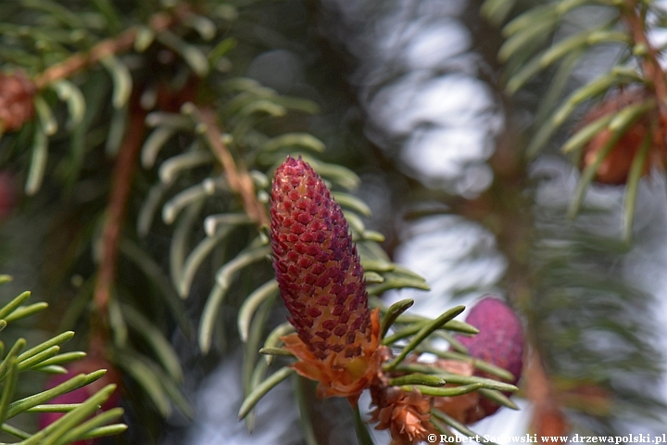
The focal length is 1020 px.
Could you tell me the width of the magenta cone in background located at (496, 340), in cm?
1.0 centimetres
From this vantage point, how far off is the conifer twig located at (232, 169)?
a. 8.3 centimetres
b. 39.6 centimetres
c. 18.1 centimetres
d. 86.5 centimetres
c
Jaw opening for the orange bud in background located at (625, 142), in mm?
15 millimetres
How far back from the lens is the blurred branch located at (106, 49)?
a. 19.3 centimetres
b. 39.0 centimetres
a
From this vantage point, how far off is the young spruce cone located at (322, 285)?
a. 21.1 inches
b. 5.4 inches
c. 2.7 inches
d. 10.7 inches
b
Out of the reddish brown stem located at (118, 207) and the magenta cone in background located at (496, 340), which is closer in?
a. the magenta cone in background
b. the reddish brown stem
a
